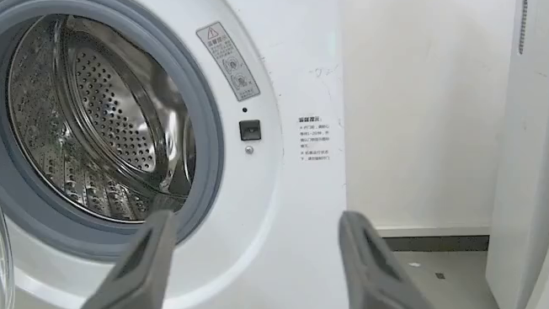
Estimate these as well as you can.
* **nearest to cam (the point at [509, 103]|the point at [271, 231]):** point at [271, 231]
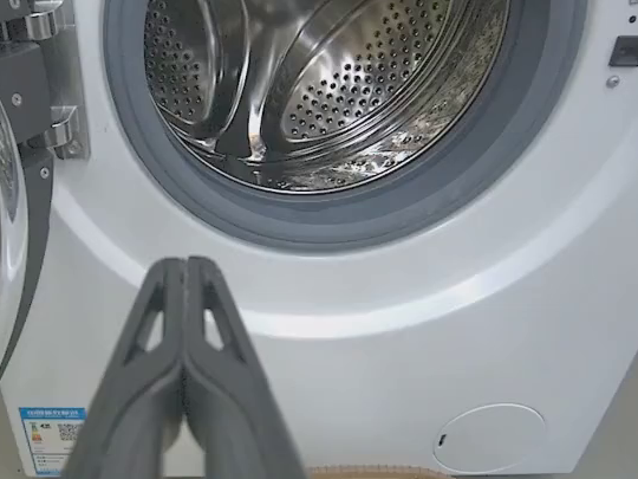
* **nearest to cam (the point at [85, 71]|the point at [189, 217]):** point at [85, 71]
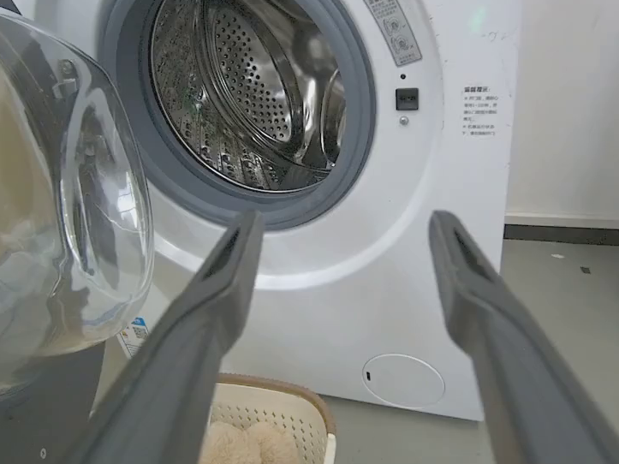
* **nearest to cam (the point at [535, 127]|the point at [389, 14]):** point at [389, 14]
